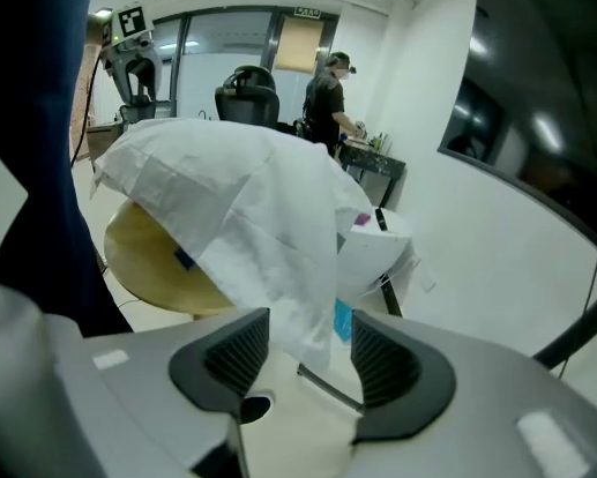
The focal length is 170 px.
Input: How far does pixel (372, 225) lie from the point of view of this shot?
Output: The estimated depth of pixel (372, 225) from the camera is 97 cm.
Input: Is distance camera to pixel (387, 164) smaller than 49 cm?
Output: nope
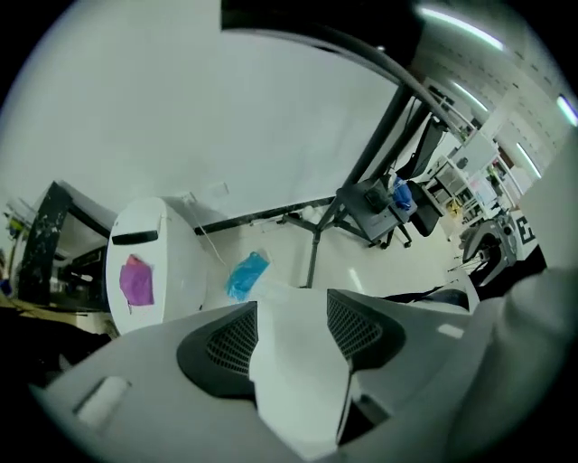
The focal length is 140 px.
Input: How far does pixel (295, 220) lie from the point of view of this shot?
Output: The estimated depth of pixel (295, 220) from the camera is 101 cm.
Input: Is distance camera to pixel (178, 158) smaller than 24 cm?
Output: nope
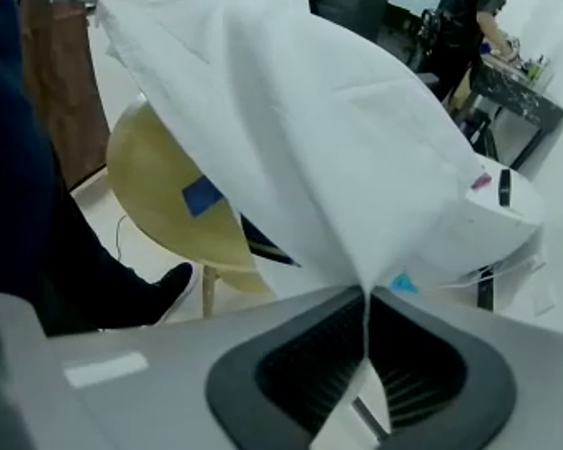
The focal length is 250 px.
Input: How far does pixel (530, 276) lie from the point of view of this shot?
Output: The estimated depth of pixel (530, 276) from the camera is 68 cm.
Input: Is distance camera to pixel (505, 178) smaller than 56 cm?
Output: nope
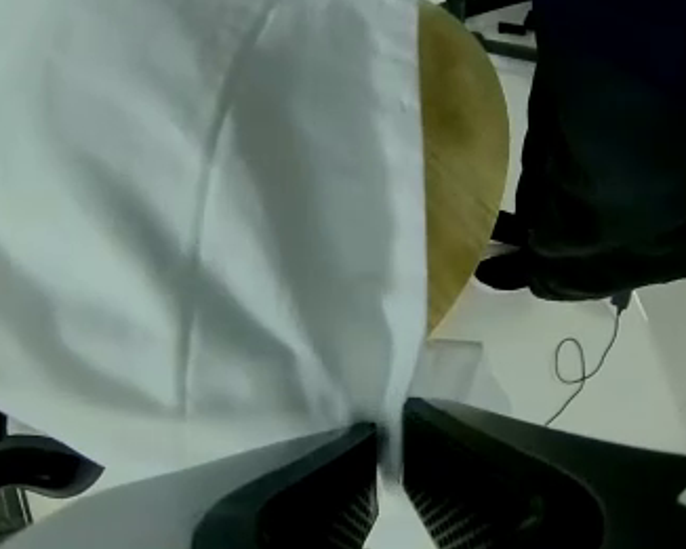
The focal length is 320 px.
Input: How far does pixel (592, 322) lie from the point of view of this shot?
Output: The estimated depth of pixel (592, 322) from the camera is 72 cm.
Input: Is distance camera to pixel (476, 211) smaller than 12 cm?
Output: nope
